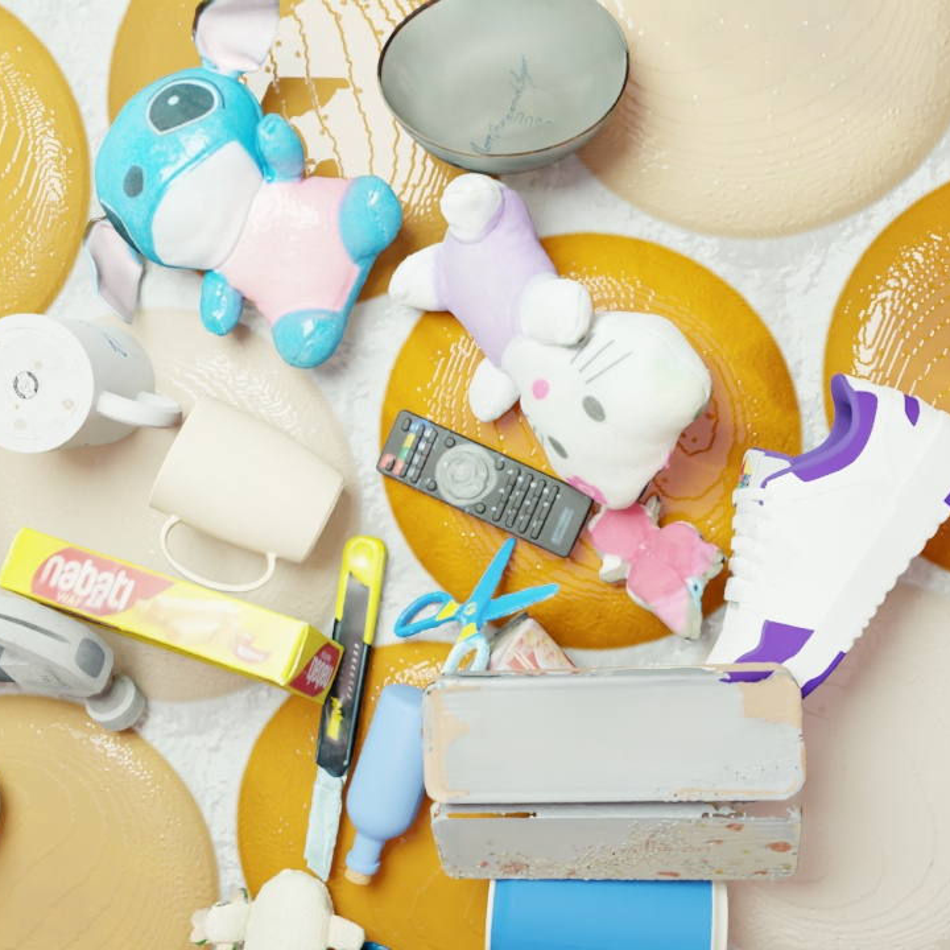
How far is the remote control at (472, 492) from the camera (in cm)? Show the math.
Edges: (386, 437), (582, 528)
Actual span across the line of sight: about 14.0 cm
Apparent span = sqrt((582 - 386)^2 + (528 - 437)^2) = 216 px
Focal length: about 1210 px
Distance from the camera = focal length * actual span / apparent span = 1210 * 14.0 / 216 = 78.4 cm
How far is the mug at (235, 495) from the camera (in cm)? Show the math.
Edges: (160, 468), (315, 545)
Actual span across the line of sight: about 11.0 cm
Apparent span = sqrt((315 - 160)^2 + (545 - 468)^2) = 173 px
Distance from the camera = focal length * actual span / apparent span = 1210 * 11.0 / 173 = 76.9 cm
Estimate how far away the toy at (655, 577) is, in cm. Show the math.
Edges: (587, 529), (702, 614)
Actual span across the line of sight: about 9.0 cm
Apparent span = sqrt((702 - 587)^2 + (614 - 529)^2) = 143 px
Distance from the camera = focal length * actual span / apparent span = 1210 * 9.0 / 143 = 76.2 cm
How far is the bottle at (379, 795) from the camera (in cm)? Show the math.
Edges: (418, 688), (357, 882)
Actual span across the line of sight: about 13.4 cm
Apparent span = sqrt((418 - 357)^2 + (882 - 688)^2) = 203 px
Distance from the camera = focal length * actual span / apparent span = 1210 * 13.4 / 203 = 79.9 cm
